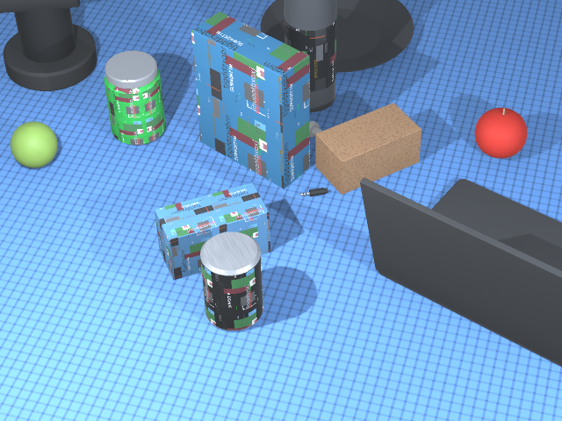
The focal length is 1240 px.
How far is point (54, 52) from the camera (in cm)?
190.3
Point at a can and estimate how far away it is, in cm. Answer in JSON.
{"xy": [232, 281], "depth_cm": 149.2}
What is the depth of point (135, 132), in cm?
179.8
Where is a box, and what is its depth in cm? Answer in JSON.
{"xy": [209, 222], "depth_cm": 159.5}
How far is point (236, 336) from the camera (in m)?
1.55
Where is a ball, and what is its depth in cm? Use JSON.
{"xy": [33, 144], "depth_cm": 174.3}
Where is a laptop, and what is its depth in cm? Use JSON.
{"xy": [474, 260], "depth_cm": 143.7}
